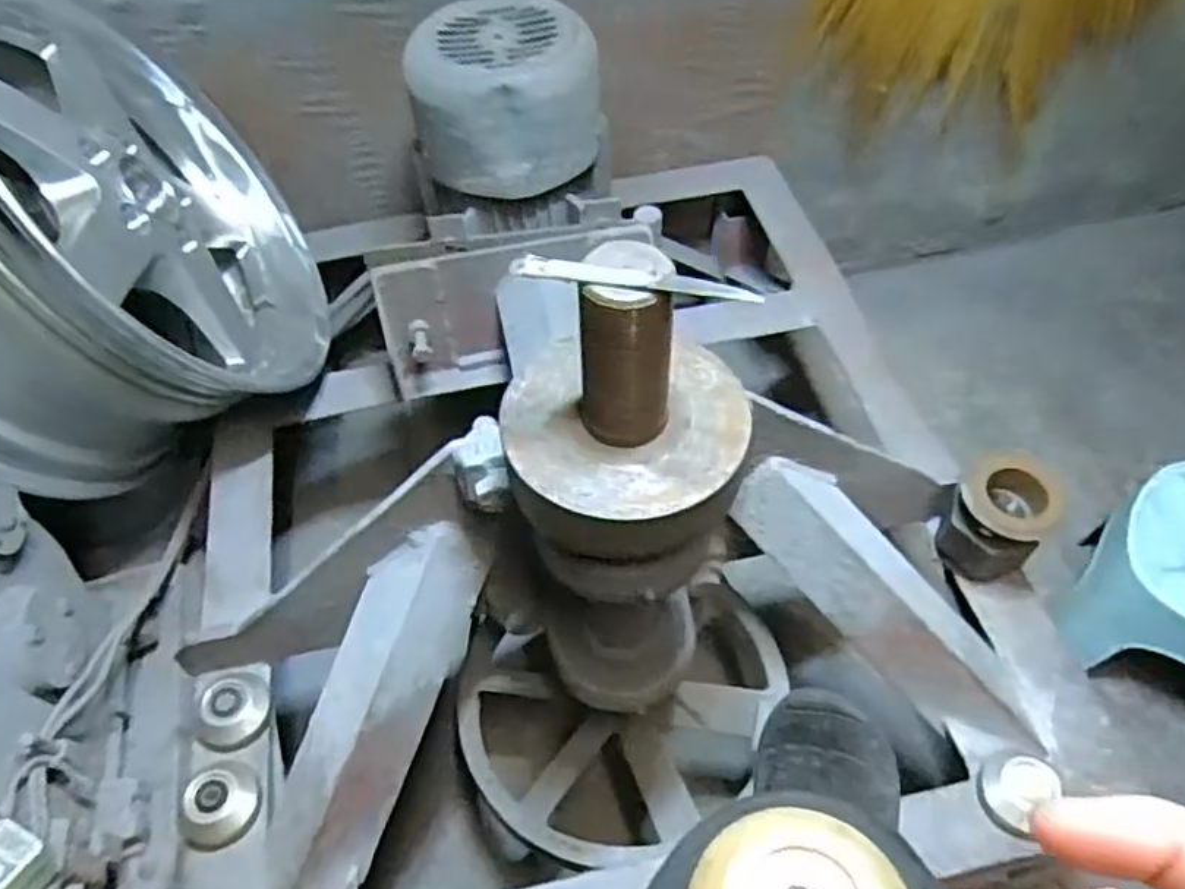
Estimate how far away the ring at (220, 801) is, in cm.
65.8
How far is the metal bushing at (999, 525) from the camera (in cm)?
72.9
